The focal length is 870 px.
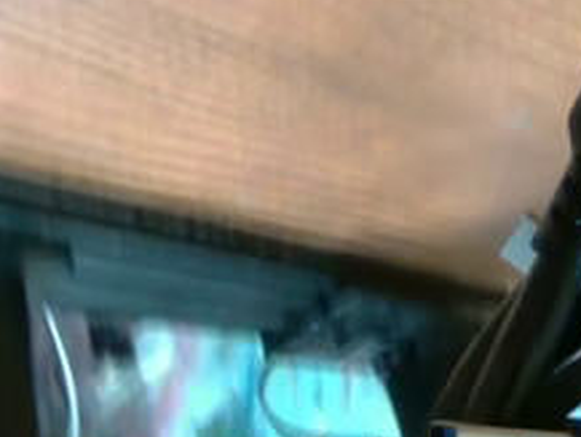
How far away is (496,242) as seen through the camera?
45.6cm

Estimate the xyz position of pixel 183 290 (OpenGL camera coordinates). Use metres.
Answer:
(-0.044, -0.031, -0.381)

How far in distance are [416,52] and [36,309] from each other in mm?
167

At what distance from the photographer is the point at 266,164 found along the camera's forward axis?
0.35 metres

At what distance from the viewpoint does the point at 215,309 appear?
0.40 metres

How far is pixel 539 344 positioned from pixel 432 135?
27.2 cm

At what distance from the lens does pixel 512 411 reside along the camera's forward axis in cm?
8.8

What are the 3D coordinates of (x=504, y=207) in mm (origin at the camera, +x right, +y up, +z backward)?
(107, 5, -426)

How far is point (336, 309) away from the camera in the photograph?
0.43 meters

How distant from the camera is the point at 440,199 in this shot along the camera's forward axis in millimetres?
403

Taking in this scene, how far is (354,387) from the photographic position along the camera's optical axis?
46.0 cm

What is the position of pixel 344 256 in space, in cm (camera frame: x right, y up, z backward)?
(2.7, -1.8, -42.4)

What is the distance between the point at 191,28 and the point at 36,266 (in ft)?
0.36

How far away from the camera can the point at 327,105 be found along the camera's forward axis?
32.5 centimetres

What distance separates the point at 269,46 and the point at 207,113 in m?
0.04

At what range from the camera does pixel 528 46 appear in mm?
321

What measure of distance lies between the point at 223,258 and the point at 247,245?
0.055 ft

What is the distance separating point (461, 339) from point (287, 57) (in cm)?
21.5
